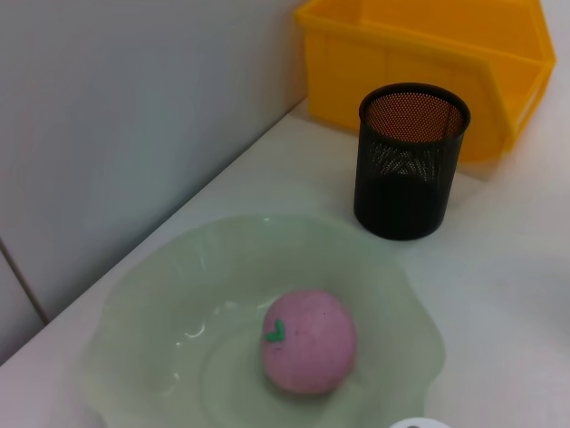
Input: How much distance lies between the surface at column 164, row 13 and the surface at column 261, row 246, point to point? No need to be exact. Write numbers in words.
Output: Nineteen centimetres
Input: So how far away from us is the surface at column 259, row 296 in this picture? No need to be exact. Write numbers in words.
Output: Forty-two centimetres
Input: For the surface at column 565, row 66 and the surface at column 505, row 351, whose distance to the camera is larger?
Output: The surface at column 565, row 66
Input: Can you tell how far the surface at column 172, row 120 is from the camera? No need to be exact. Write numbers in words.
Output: Forty-six centimetres
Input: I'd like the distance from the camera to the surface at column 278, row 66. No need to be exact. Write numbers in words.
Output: Fifty-six centimetres
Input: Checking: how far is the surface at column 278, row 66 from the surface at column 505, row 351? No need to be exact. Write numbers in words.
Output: Thirty-four centimetres
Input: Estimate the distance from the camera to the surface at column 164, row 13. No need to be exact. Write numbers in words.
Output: Forty-one centimetres
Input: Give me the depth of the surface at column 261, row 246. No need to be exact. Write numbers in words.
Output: Forty-two centimetres
